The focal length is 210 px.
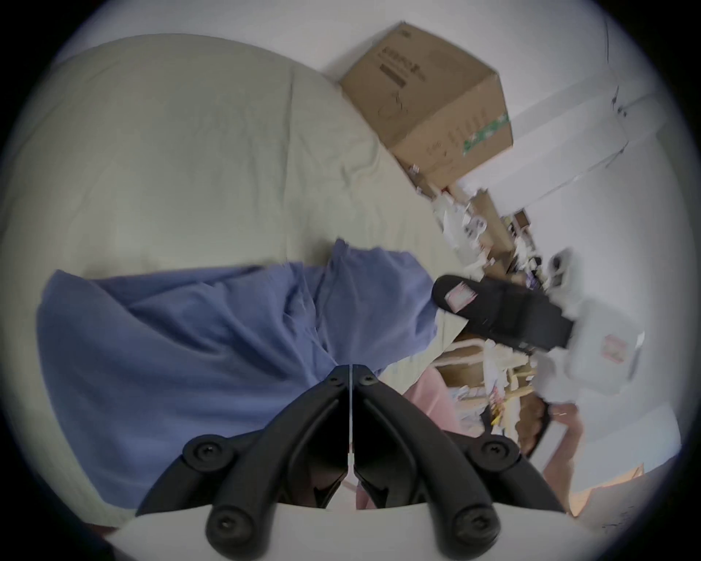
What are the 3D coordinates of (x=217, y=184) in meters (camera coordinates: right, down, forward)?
(-0.134, -0.097, 0.166)

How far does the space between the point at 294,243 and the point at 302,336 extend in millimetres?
100

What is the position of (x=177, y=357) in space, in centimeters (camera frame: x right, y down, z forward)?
(-11.0, 4.8, 9.6)

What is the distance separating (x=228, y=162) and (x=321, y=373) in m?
0.240

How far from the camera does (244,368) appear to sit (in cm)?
12.4

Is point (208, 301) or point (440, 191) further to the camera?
point (440, 191)

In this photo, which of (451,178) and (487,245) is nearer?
(451,178)

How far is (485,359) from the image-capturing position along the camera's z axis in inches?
25.39

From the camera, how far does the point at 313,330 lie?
17.5cm

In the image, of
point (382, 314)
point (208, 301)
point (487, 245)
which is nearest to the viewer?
point (208, 301)

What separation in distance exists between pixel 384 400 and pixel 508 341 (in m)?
0.114

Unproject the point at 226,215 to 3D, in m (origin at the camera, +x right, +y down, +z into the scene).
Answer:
(-0.116, -0.062, 0.165)

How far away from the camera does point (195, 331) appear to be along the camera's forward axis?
0.111 meters

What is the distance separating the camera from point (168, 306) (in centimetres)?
10.3

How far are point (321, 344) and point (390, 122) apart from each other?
770mm

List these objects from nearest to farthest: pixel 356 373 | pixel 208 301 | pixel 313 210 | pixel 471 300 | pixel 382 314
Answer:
pixel 356 373 < pixel 208 301 < pixel 471 300 < pixel 382 314 < pixel 313 210

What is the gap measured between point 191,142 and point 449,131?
2.535ft

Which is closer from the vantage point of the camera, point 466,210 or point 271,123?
point 271,123

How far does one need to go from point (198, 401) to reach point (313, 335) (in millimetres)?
104

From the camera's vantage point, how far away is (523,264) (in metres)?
1.402

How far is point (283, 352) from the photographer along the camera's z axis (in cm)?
14.1

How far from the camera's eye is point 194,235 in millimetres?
138

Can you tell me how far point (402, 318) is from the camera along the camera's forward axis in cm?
20.6
